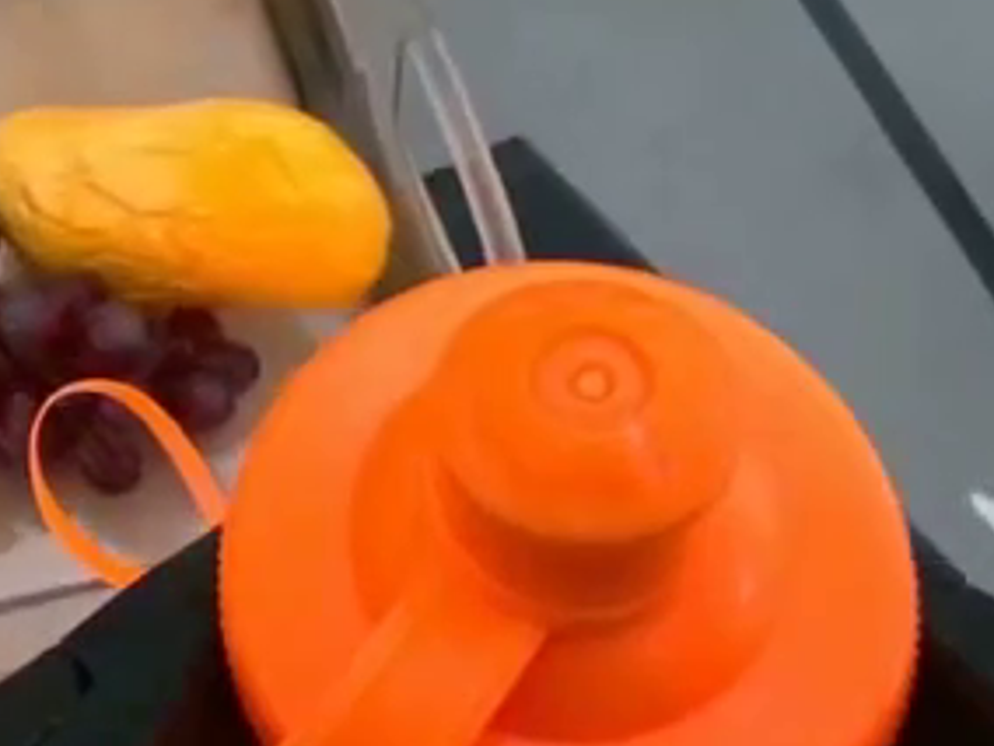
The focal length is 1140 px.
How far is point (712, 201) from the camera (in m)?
1.562
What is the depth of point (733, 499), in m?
0.074
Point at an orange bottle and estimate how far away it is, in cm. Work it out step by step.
Location: (565, 639)
Endpoints: (222, 619), (915, 619)
Apparent span = 915 - 222 = 693 px
Actual span: about 4.6 cm
Depth = focal length * actual span / apparent span = 1140 * 4.6 / 693 = 7.6 cm
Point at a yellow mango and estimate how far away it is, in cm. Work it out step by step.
Location: (187, 201)
Endpoints: (185, 103), (185, 302)
Apparent span = 302 - 103 = 199 px
Actual span: about 5.3 cm
Depth = focal length * actual span / apparent span = 1140 * 5.3 / 199 = 30.4 cm
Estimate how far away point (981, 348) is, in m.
1.518
